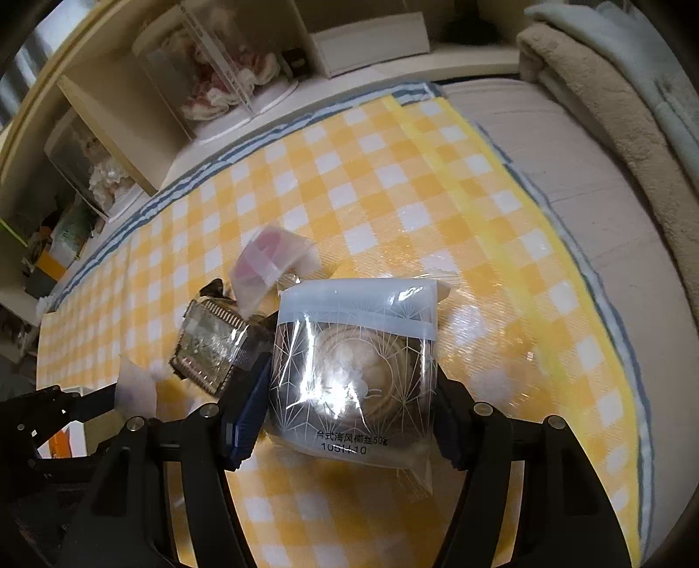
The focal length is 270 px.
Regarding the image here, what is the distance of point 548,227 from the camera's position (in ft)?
0.466

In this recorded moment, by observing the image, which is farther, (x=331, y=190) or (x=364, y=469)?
(x=331, y=190)

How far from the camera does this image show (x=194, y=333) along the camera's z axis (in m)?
0.151

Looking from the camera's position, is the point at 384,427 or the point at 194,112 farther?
the point at 194,112

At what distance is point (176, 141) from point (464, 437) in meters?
0.506

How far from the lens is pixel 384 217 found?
0.575 ft

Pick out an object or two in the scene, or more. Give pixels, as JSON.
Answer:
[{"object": "bigger clear pack", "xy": [354, 367]}]

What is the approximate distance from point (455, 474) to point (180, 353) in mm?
181

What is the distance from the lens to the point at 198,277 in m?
0.204

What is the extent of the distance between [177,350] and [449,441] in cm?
16.7

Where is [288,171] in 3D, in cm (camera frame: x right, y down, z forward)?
(-4.6, -9.9, 21.1)

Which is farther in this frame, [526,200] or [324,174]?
[324,174]

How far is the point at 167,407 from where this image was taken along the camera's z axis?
16.7 cm

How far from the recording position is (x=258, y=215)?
20.6cm

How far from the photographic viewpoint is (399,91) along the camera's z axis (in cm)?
22.1

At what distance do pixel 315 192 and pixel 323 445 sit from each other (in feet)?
0.562

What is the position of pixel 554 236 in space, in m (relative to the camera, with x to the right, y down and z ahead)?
(0.145, -0.035, 0.139)

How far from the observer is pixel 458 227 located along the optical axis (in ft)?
0.524
